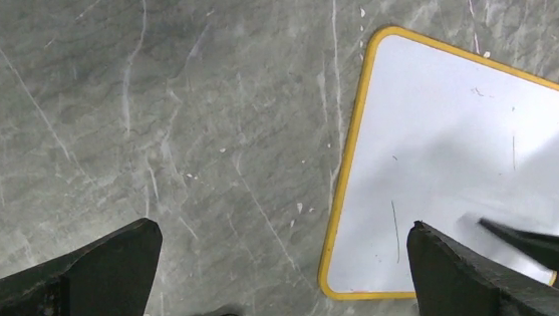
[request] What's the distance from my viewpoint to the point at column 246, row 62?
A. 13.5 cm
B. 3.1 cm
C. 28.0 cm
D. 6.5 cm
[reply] C.
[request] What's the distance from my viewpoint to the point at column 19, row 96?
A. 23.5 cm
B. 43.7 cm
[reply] A.
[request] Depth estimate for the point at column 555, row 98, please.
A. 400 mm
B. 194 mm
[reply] A.
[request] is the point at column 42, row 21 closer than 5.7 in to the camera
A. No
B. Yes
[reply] A.
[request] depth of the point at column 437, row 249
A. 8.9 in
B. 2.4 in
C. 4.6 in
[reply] C.
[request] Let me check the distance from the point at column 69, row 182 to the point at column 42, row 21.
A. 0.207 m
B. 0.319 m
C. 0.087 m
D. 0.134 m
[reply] C.
